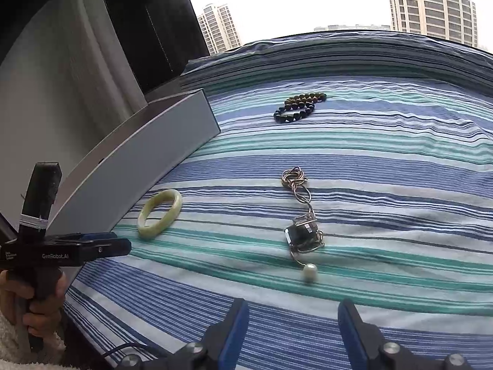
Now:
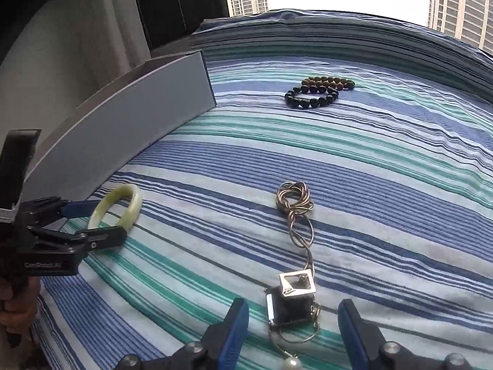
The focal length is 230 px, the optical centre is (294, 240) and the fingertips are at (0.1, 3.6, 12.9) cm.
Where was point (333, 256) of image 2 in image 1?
[326, 204]
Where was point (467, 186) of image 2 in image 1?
[422, 147]
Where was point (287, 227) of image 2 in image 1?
[292, 195]
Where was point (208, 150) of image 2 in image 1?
[224, 162]
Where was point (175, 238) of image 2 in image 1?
[213, 219]
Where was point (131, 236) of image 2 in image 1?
[175, 227]
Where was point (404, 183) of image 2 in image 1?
[371, 155]
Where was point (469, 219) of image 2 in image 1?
[425, 167]
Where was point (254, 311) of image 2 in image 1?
[278, 245]
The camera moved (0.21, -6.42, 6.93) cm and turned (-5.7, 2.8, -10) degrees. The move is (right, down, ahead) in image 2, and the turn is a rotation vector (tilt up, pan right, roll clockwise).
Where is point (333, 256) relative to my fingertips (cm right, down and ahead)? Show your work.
Match in image 1: (326, 204)
Lens distortion: small
Corrected for the turn = (326, 204) rotated by (5.7, -2.8, 10) degrees = (323, 186)
Shift in y = 186 − 256 = -70 px
Pixels from centre = 186 − 240 = -54 px
Depth = (focal length × move down − pixels from centre × move ahead) ÷ shift = (230 × (-6.42) − (-54) × 6.93) ÷ (-70) = (-1476.6 − (-374.22)) ÷ (-70) = -1102.38 ÷ (-70) = 15.7 cm
Right of the camera = (x − centre x) × depth ÷ focal length = (333 − 294) × 15.7 ÷ 230 = 2.7 cm
Down from the camera = (y − centre y) × depth ÷ focal length = (256 − 240) × 15.7 ÷ 230 = 1.1 cm
Offset = (right, down, depth) − fingertips = (2.7, 1.1, 15.7) − (0.1, 3.6, 12.9) = (2.6, -2.5, 2.8) cm
Would closing now pinch that exact spot? no
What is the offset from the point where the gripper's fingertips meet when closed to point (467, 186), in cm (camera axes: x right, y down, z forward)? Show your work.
Match in image 1: (422, 147)
Lens distortion: too large to triangulate
Depth ≈ 18.5 cm
Right of the camera ≈ 18.1 cm
Down from the camera ≈ -5.7 cm
Offset = (right, down, depth) − fingertips = (18.1, -5.7, 18.5) − (0.1, 3.6, 12.9) = (18.0, -9.3, 5.6) cm
Would closing now pinch that exact spot? no
